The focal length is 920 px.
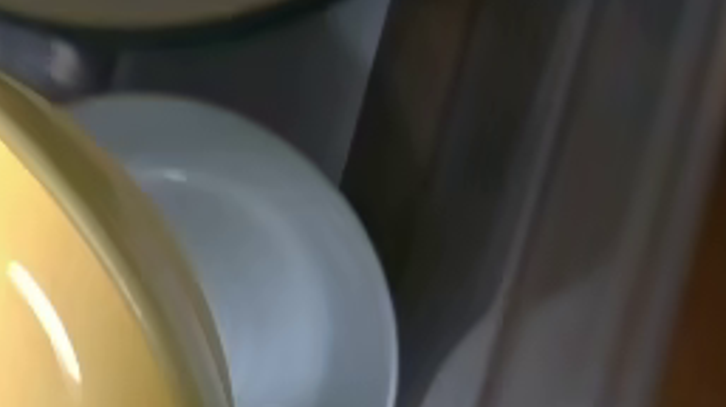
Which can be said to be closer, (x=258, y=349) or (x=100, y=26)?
(x=100, y=26)

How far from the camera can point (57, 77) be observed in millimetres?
255

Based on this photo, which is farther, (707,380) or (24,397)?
(707,380)

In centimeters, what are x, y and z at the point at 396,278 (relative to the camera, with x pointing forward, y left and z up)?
(26.5, -0.8, -2.1)

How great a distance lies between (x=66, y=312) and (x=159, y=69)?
145mm

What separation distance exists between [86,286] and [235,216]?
132 mm

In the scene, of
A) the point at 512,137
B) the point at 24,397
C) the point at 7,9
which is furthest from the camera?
the point at 512,137

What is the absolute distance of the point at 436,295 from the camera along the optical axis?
0.872ft

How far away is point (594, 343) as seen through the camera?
26.9cm

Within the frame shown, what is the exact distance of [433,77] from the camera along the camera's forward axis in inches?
10.50

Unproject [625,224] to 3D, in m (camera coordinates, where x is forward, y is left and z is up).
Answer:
(0.272, -0.072, -0.005)

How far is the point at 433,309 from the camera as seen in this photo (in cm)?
26.5

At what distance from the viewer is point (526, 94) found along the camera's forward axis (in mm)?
271

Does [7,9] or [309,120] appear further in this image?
[309,120]

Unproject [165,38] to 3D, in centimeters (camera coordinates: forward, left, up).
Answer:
(17.9, 4.0, 3.3)

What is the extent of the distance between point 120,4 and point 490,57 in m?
0.129

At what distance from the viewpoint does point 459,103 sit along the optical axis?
10.56 inches

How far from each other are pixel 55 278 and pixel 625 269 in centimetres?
18.7

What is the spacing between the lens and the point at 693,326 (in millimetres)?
272

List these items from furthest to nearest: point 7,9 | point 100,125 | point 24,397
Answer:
point 100,125, point 7,9, point 24,397

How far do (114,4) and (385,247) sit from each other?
0.120 m

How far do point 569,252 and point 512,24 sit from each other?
67 mm

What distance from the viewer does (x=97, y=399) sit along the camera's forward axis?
0.127 m
